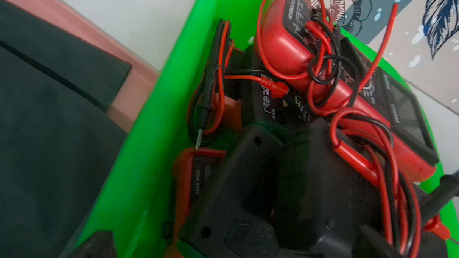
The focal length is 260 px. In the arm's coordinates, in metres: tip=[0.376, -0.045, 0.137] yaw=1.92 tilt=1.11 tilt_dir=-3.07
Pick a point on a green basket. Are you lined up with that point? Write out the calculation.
Green basket: pixel (131, 205)
Spot straight below the gripper: (191, 247)
Error right in the picture ≈ -0.033 m
Error up in the picture ≈ 0.014 m
Picture right, in the arm's axes = (cos(yaw), sin(yaw)) = (cos(1.92), sin(1.92)) = (-0.342, 0.940)
Picture up, in the arm's axes = (-sin(yaw), cos(yaw)) = (-0.940, -0.342)
Move = error right × picture right + error up × picture up = -0.033 × (-0.342, 0.940) + 0.014 × (-0.940, -0.342) = (-0.002, -0.036) m
Target = tip + move = (0.376, -0.045) + (-0.002, -0.036) = (0.374, -0.081) m
Length of the move = √((-0.002)² + (-0.036)²) = 0.036 m
Lined up (within 0.02 m)? 0.036 ≥ 0.02, so no
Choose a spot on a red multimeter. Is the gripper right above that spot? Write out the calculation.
Red multimeter: pixel (195, 167)
Spot straight below the gripper: (191, 247)
Error right in the picture ≈ 0.007 m
Error up in the picture ≈ 0.046 m
Picture right, in the arm's axes = (cos(yaw), sin(yaw)) = (cos(1.92), sin(1.92)) = (-0.342, 0.940)
Picture up, in the arm's axes = (-sin(yaw), cos(yaw)) = (-0.940, -0.342)
Move = error right × picture right + error up × picture up = 0.007 × (-0.342, 0.940) + 0.046 × (-0.940, -0.342) = (-0.046, -0.009) m
Target = tip + move = (0.376, -0.045) + (-0.046, -0.009) = (0.330, -0.054) m
Length of the move = √((-0.046)² + (-0.009)²) = 0.047 m
Lined up (within 0.02 m)? 0.047 ≥ 0.02, so no
